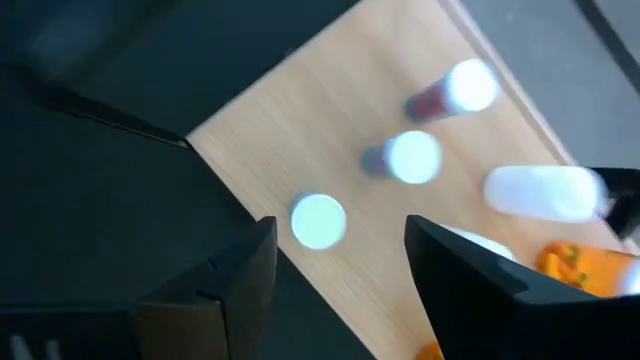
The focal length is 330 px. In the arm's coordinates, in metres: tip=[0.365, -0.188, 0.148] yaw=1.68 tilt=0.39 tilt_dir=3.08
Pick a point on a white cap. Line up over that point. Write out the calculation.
White cap: at (318, 216)
Spot straight below the gripper: (334, 221)
Error right in the picture: about -0.007 m
Error up in the picture: about 0.002 m
Picture right, in the arm's axes = (cos(yaw), sin(yaw)) = (cos(1.68), sin(1.68)) = (-0.109, 0.994)
Picture up, in the arm's axes = (-sin(yaw), cos(yaw)) = (-0.994, -0.109)
Move = error right * picture right + error up * picture up = -0.007 * (-0.109, 0.994) + 0.002 * (-0.994, -0.109) = (-0.001, -0.007) m
Target = tip + move = (0.365, -0.188) + (-0.001, -0.007) = (0.364, -0.195) m
Length of the move = sqrt((-0.001)^2 + (-0.007)^2) = 0.007 m
Lined up before moving (within 0.02 m)? 0.007 < 0.02, so yes
